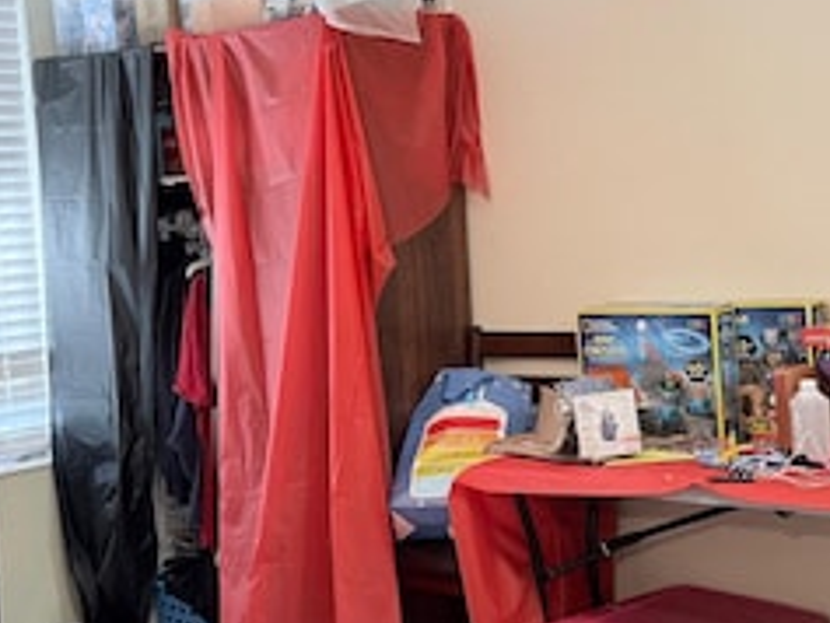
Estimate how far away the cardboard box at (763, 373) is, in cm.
346.5
